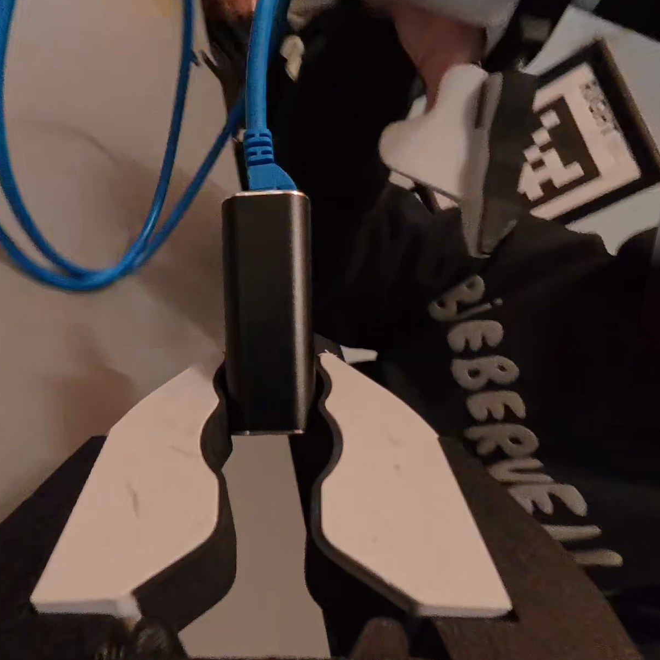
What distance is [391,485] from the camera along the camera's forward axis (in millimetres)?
80

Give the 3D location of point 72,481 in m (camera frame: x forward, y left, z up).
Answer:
(0.072, 0.048, -0.029)

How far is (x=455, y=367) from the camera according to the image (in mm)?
439

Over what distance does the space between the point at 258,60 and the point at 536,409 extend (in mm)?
361

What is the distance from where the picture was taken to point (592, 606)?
62 millimetres

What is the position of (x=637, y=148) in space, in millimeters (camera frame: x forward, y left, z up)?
(772, -443, 249)

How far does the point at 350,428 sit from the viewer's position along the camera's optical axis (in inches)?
3.73

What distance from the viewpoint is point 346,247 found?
0.407 metres

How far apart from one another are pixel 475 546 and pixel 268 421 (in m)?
0.052

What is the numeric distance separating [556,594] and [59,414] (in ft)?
0.655

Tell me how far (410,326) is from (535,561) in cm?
42.2

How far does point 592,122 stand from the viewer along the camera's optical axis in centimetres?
79.8

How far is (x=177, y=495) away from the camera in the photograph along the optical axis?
72 millimetres

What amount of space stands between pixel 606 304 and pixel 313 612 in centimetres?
35.2

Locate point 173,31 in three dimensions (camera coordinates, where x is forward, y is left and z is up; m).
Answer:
(0.570, 0.193, 0.346)

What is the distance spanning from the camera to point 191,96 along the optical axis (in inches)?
20.93

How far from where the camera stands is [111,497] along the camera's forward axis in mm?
70
